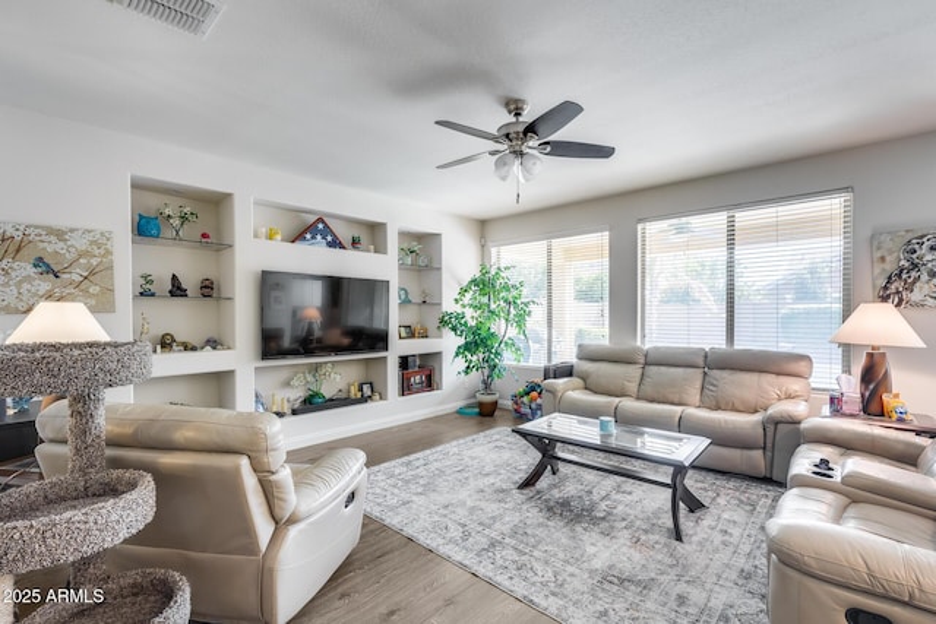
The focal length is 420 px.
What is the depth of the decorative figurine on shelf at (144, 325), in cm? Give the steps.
Endpoints: (144, 313), (142, 341)
Physical span ≈ 24.6 cm
Span in pixels = √((144 - 142)² + (341 - 313)²) = 28 px
Depth = focal length · physical span / span in pixels = 420 · 24.6 / 28 = 369.0 cm
